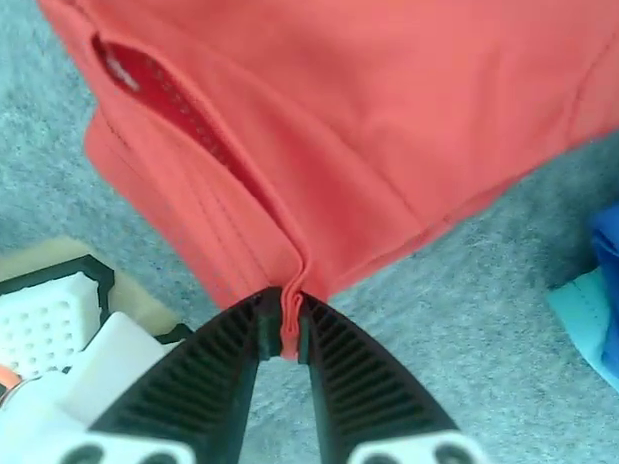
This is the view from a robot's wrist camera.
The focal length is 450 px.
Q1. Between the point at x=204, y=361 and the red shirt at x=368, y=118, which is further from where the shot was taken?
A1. red shirt at x=368, y=118

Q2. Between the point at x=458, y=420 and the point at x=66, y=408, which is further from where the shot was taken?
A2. point at x=458, y=420

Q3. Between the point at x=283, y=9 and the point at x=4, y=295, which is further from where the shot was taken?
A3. point at x=4, y=295

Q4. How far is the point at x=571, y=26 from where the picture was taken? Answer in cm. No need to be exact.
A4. 14

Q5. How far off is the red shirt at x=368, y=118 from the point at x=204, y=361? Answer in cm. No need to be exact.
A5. 9

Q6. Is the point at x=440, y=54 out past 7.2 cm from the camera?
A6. yes

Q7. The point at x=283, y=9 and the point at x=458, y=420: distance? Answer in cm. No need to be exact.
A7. 20

